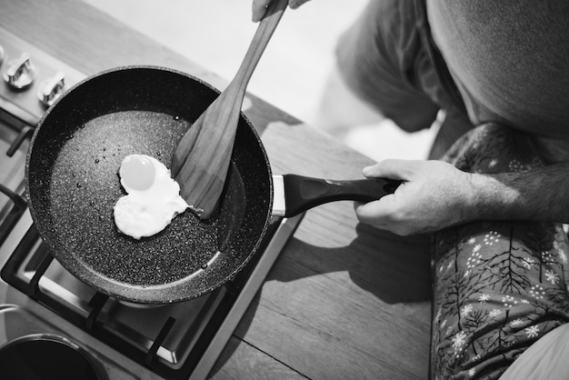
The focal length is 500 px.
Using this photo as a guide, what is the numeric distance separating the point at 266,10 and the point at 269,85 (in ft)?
3.47

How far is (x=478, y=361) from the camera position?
0.75 metres

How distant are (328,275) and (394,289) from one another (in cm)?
13

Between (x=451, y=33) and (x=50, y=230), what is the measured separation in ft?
2.50

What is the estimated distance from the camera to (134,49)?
100cm

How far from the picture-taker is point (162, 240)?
0.85 m

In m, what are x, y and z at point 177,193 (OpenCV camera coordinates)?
(-0.19, 0.01, 0.87)

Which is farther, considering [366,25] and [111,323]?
[366,25]

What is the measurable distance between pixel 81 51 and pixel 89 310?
0.50 metres

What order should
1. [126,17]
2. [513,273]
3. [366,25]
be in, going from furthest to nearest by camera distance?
[126,17], [366,25], [513,273]

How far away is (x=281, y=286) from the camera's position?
0.90m

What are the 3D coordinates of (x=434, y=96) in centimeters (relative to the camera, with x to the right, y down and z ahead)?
(33, -21, 110)

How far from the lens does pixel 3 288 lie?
83cm

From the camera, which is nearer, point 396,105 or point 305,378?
point 305,378

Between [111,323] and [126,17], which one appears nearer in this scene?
[111,323]

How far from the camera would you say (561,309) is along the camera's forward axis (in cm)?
77

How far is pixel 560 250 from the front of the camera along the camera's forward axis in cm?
85

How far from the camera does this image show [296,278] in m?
0.91

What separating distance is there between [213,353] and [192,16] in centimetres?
149

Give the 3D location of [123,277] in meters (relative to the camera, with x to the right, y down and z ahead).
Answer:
(-0.27, 0.15, 0.83)

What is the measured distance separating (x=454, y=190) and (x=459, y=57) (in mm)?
248

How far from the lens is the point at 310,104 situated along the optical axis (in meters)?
1.94

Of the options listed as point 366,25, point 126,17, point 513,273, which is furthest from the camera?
point 126,17
